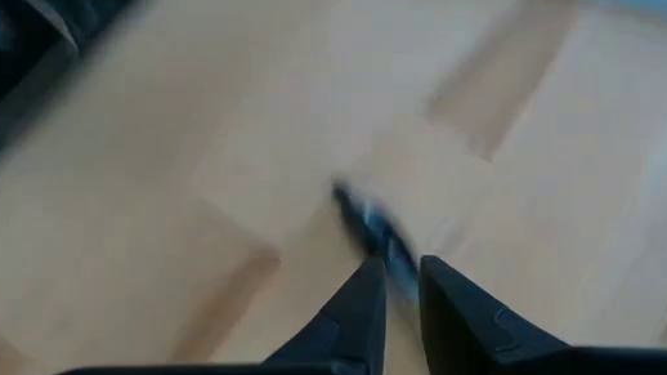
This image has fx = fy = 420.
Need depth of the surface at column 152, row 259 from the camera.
The z-distance from the camera to the surface at column 152, row 259 is 0.135 m.

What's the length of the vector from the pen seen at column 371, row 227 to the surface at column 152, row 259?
Going straight from the pen seen at column 371, row 227 to the surface at column 152, row 259 covers 0.071 m.

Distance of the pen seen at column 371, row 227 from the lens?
The z-distance from the camera to the pen seen at column 371, row 227 is 0.137 m.

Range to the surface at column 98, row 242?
The camera sees the surface at column 98, row 242 at a depth of 0.136 m.

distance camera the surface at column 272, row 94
The estimated depth of the surface at column 272, row 94 from the camera is 0.147 m.

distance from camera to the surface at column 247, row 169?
The surface at column 247, row 169 has a depth from the camera of 0.142 m.

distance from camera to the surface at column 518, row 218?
The surface at column 518, row 218 is at a depth of 0.141 m.

